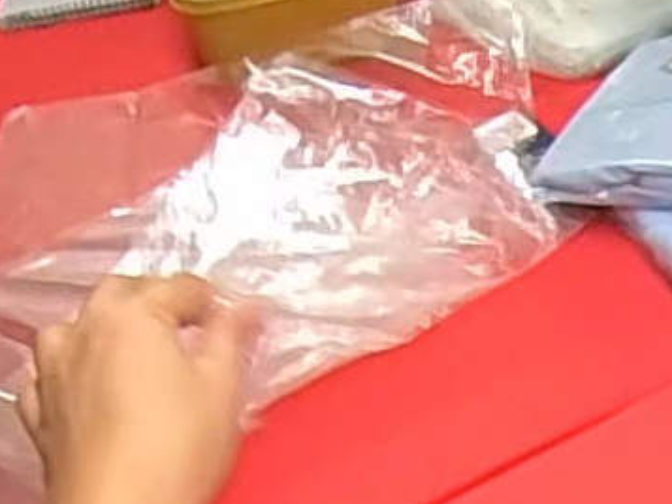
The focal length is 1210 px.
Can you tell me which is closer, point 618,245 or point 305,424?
point 305,424

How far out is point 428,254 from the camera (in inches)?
26.28

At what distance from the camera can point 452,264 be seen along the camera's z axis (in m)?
0.661

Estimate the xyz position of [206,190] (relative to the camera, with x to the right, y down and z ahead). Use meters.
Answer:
(-0.075, -0.036, 0.711)

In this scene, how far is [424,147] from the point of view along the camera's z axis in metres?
0.715

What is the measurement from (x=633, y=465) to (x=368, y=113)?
30.5 cm

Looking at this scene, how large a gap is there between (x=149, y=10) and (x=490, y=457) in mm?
599

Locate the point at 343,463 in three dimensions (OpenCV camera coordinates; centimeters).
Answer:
(0.4, 9.3, 53.2)

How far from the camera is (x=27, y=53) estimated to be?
0.987 metres

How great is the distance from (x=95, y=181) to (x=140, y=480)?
1.486ft

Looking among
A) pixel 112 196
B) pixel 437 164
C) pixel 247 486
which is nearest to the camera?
pixel 247 486

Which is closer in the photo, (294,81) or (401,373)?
(401,373)

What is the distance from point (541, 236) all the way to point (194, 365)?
29.2 centimetres

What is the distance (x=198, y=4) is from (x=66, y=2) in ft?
0.740

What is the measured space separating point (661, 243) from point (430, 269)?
0.126m

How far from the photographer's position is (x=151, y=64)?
0.968 metres

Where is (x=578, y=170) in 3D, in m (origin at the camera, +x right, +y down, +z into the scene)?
(0.133, -0.045, 0.652)

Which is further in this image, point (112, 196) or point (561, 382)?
point (112, 196)

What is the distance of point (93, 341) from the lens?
430 millimetres

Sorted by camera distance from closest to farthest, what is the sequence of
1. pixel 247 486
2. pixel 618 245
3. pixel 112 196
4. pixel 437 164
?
pixel 247 486
pixel 618 245
pixel 437 164
pixel 112 196

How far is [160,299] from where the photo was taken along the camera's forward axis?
1.468 feet

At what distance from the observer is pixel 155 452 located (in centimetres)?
39.5

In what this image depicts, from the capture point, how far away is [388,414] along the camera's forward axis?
0.546m
